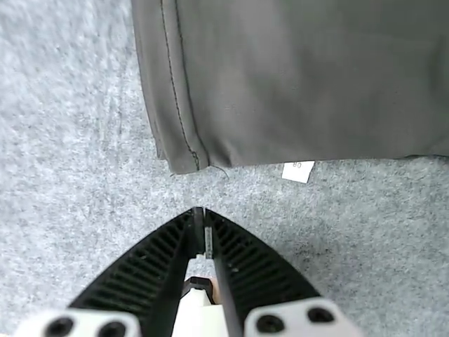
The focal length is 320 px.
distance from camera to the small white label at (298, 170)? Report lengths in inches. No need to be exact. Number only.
7
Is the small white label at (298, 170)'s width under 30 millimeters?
yes
